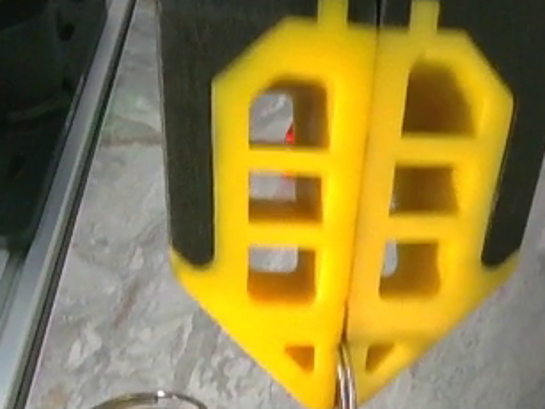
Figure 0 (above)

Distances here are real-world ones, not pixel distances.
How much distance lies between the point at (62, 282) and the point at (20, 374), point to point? They're about 48 millimeters apart.
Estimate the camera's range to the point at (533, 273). Its depth is about 362 millimeters.
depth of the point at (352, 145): Estimated at 91 millimeters.
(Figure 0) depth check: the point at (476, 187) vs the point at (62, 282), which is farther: The point at (62, 282) is further.
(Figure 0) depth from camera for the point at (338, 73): About 88 millimeters from the camera.
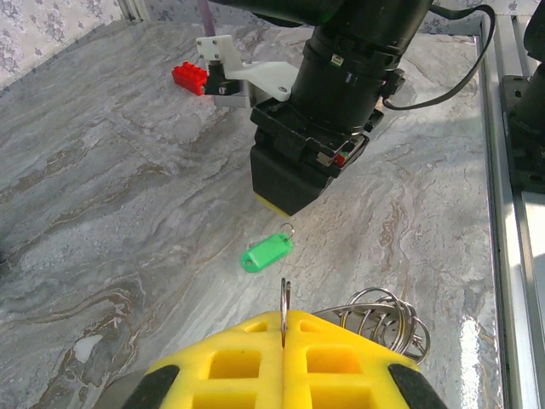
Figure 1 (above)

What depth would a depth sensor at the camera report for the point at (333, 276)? Its depth is about 278 millimeters.
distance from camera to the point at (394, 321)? About 239 millimeters.
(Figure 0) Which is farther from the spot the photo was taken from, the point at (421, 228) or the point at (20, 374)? The point at (20, 374), by depth.
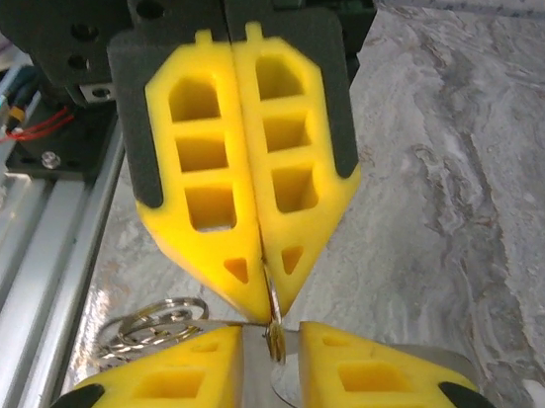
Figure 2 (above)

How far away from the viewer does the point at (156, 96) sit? The depth is 81 millimeters.
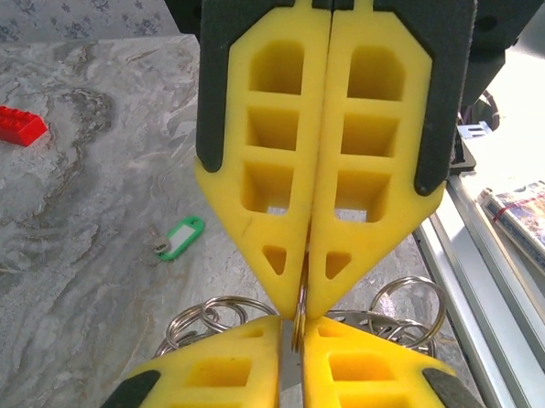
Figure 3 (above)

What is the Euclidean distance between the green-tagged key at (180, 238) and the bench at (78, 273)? Roughly 83 millimeters in a straight line.
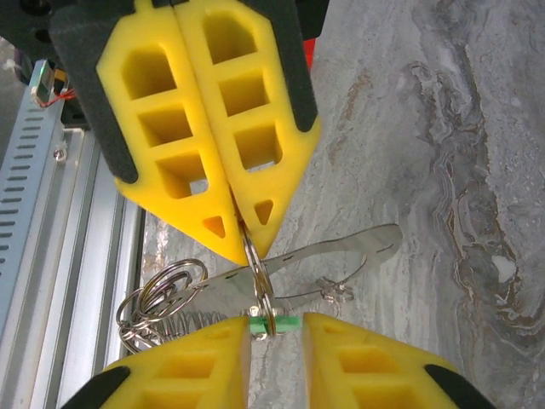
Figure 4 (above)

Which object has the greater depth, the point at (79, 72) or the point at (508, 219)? The point at (508, 219) is farther.
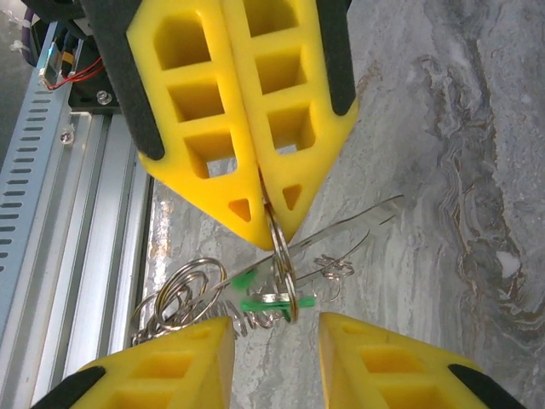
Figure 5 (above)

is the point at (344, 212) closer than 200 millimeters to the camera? No
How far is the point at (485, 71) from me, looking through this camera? Its depth is about 345 millimeters.
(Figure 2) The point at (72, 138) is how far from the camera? The camera is 323 millimeters from the point at (72, 138).
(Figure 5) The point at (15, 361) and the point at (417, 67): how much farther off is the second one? Estimated 112 millimeters.
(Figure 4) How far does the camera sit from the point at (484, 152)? The camera is 310 millimeters from the point at (484, 152).
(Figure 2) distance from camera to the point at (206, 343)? It's 81 millimeters away.
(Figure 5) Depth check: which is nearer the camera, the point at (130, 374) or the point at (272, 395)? That would be the point at (130, 374).
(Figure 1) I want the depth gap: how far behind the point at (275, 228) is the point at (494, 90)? Approximately 110 millimeters.
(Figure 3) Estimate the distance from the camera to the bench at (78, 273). Roughly 288 millimeters.
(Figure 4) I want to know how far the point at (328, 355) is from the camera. The depth is 68 millimeters.
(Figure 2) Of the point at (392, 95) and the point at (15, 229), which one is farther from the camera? The point at (392, 95) is the more distant one.
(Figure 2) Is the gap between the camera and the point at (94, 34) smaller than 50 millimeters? No
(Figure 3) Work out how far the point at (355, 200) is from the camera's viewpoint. Maybe 81 millimeters.
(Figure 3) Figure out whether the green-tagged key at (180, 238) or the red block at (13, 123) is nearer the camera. The green-tagged key is the nearer one.
